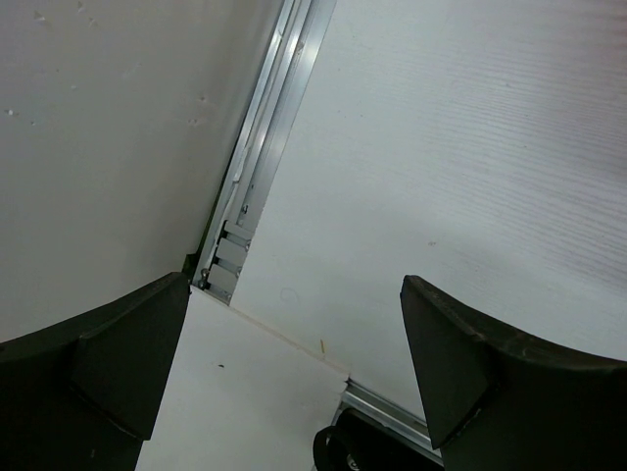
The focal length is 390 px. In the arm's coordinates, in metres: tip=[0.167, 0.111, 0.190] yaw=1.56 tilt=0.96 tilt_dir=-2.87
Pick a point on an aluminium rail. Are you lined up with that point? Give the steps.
Aluminium rail: at (269, 137)
Going straight down, the gripper lands at: (382, 263)
Gap right in the picture ≈ -0.115 m
Gap up in the picture ≈ 0.123 m
Picture right, in the arm's axes = (cos(yaw), sin(yaw)) = (cos(1.56), sin(1.56)) = (0.011, 1.000)
Picture up, in the arm's axes = (-sin(yaw), cos(yaw)) = (-1.000, 0.011)
Move = gap right · picture right + gap up · picture up = -0.115 · (0.011, 1.000) + 0.123 · (-1.000, 0.011) = (-0.124, -0.114) m
New position = tip + move = (0.167, 0.111) + (-0.124, -0.114) = (0.043, -0.003) m
Length of the move = √((-0.124)² + (-0.114)²) = 0.168 m
Lined up (within 0.02 m)? 0.168 ≥ 0.02, so no
